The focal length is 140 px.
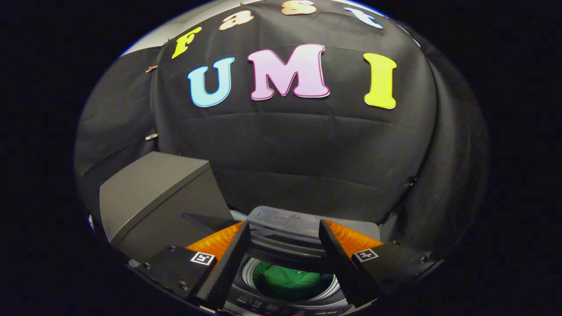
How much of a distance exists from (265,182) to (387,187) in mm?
758

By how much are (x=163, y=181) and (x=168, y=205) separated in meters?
0.060

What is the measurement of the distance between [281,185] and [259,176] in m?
0.146

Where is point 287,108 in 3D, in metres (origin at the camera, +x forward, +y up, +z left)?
(0.599, 0.288, -0.015)

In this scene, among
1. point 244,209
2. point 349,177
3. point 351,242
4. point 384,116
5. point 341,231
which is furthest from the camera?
point 244,209

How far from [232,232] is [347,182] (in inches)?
29.58

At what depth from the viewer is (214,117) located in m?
0.690

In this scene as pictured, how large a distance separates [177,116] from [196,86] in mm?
294

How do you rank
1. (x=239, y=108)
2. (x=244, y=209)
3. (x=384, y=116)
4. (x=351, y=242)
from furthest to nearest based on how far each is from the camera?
(x=244, y=209) > (x=239, y=108) > (x=384, y=116) > (x=351, y=242)

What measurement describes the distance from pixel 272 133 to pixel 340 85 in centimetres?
41.2

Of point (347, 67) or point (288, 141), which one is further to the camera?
point (288, 141)

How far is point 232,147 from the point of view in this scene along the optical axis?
777mm

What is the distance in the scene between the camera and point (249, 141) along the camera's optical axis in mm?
736

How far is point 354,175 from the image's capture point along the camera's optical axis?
2.328 ft

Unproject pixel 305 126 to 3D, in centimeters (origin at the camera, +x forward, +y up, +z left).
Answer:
(62.8, 19.6, -9.5)

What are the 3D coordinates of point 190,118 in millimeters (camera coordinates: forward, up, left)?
(719, 328, 591)

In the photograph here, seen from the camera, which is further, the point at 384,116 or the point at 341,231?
the point at 384,116

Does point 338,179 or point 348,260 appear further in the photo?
point 338,179

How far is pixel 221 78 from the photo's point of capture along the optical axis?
22.12 inches

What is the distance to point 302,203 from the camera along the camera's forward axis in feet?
2.984

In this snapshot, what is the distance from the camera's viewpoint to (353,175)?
0.711m

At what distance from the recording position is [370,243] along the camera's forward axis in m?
0.079

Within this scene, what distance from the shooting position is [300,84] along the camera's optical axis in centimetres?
52.2
